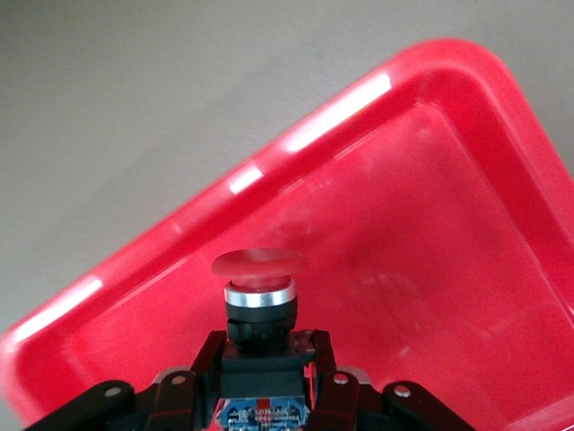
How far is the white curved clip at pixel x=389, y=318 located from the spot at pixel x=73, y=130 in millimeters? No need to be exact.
Not in this picture.

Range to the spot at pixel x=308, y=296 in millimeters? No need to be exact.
Approx. 212 mm.

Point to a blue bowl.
No blue bowl in this image.

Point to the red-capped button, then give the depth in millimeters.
x=259, y=284, 136 mm

